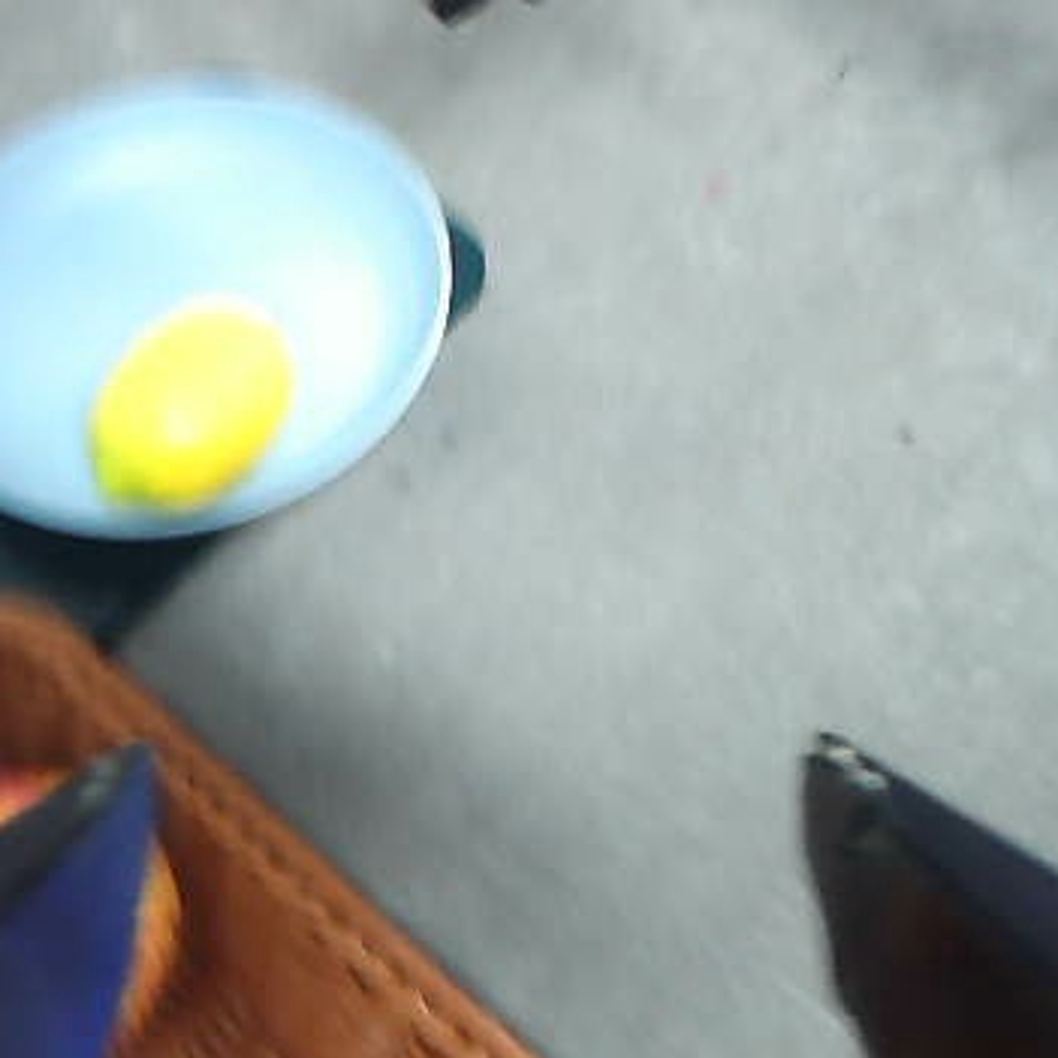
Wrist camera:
How much is the distance from the lemon at <191, 405> to the plate at <37, 266>? A rough figure will do. Tell me briefly. Answer: I get 13cm.
Identify whichever of the wicker basket at <248, 1020> and the plate at <37, 266> lies farther from the camera. Tell me briefly. Answer: The plate lies farther out.
Set the gripper width for the lemon at <191, 405>: how wide is it? A rough figure will do. Tell me briefly. Answer: Just about 6cm.
What's the depth to the lemon at <191, 405>? A rough figure will do. Tell me briefly. Answer: Maybe 46cm.
